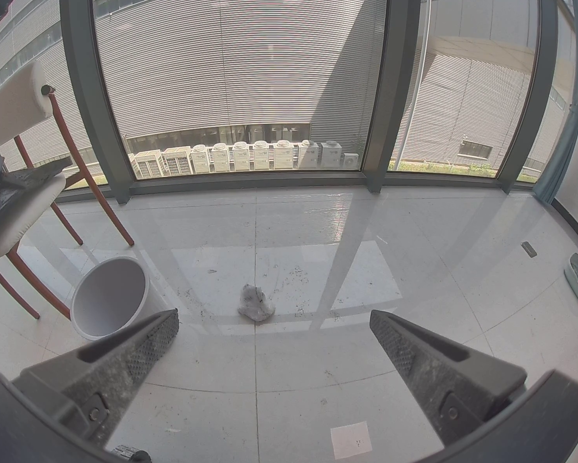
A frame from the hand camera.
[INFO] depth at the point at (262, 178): 1083 mm.
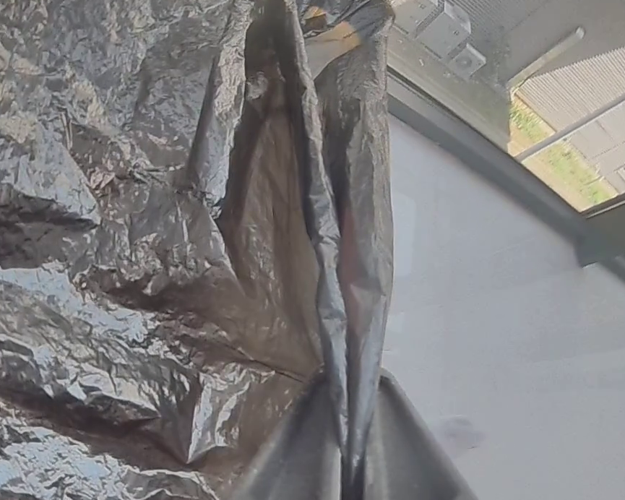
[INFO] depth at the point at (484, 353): 827 mm.
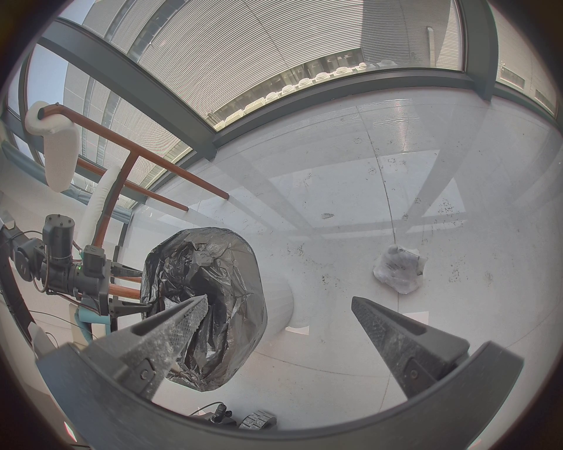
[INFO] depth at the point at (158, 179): 1216 mm.
